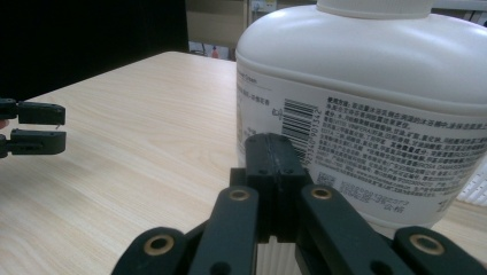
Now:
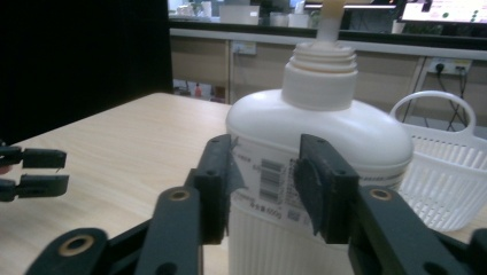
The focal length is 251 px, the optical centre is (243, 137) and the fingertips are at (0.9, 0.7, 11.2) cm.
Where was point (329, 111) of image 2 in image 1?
[396, 20]
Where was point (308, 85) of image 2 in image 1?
out of view
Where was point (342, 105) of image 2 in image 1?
[418, 10]
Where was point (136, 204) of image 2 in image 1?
[142, 164]
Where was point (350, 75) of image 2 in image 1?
out of view
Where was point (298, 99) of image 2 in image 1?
[346, 3]
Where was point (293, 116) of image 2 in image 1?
[337, 31]
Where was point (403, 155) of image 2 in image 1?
out of view
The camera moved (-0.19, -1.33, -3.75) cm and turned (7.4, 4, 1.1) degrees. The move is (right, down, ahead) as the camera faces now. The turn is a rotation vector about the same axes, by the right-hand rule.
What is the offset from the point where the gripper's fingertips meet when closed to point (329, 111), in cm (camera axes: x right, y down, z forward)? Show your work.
Match in image 1: (396, 20)
Lens distortion: small
With the camera's turn undone = (396, 20) rotated by (-7.4, -4, -1.1) degrees = (365, 58)
Parallax in y = 58 - 111 = -53 px
Pixels from centre = 58 - 137 = -79 px
Depth = (focal length × move down - pixels from centre × move ahead) / parallax = (251 × (-1.33) - (-79) × (-3.75)) / (-53) = (-333.83 - 296.25) / (-53) = -630.08 / (-53) = 11.9 cm
Right of the camera = (x - centre x) × depth / focal length = (329 - 243) × 11.9 / 251 = 4.1 cm
Down from the camera = (y - centre y) × depth / focal length = (111 - 137) × 11.9 / 251 = -1.2 cm
From the fingertips = (right, down, depth) - fingertips = (4.1, -1.2, 11.9) - (0.9, 0.7, 11.2) = (3.2, -1.9, 0.7) cm
Is that point where the fingertips would close? maybe
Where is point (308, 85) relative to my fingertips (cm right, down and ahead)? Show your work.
Match in image 1: out of view, so can't triangulate
Depth by eye ≈ 11.5 cm
Right of the camera = (x - centre x) × depth / focal length = (308 - 243) × 11.5 / 251 = 3.0 cm
Down from the camera = (y - centre y) × depth / focal length = (85 - 137) × 11.5 / 251 = -2.4 cm
From the fingertips = (right, down, depth) - fingertips = (3.0, -2.4, 11.5) - (0.9, 0.7, 11.2) = (2.1, -3.1, 0.3) cm
Is that point where the fingertips would close? no
